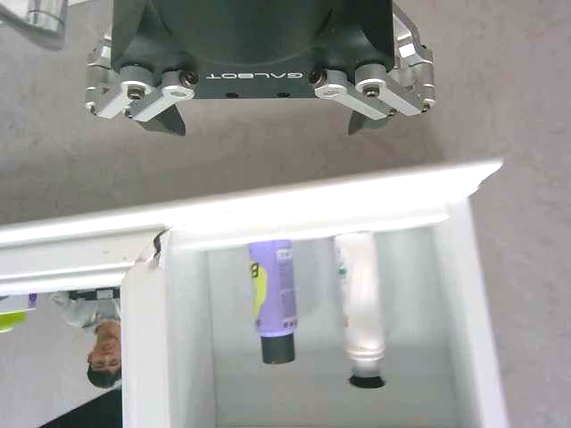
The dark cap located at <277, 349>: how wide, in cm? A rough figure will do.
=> The true width of the dark cap located at <277, 349> is 3 centimeters.
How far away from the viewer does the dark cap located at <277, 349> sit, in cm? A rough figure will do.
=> From where the picture was taken, the dark cap located at <277, 349> is about 34 centimeters away.
